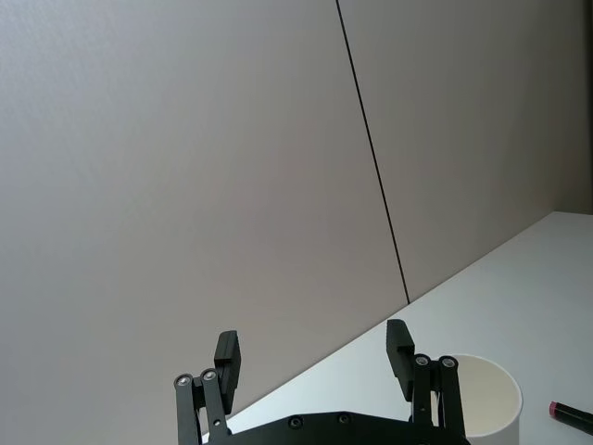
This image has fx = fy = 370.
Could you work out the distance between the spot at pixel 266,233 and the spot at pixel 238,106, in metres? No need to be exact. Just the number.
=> 0.17
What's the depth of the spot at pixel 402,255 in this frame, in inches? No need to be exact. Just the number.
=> 24
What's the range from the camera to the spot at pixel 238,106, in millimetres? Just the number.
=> 450
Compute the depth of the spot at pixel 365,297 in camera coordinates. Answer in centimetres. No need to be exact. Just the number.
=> 58
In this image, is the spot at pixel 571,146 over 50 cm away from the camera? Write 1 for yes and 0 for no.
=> 1
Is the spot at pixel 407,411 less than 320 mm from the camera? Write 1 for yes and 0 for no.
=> 0
